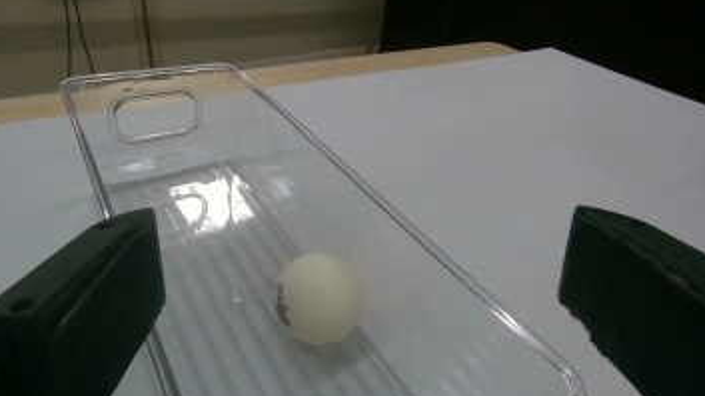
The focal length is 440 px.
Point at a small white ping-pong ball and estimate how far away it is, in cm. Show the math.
Pixel: (318, 287)
Edge pixels: (319, 253), (319, 343)
Size in the image = 343 - 253 = 90 px
Real size ≈ 3.8 cm
Distance from the camera = focal length * real size / size in the image = 440 * 3.8 / 90 = 18.6 cm
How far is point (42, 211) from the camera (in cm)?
25.9
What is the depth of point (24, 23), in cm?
120.9
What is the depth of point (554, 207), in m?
0.32
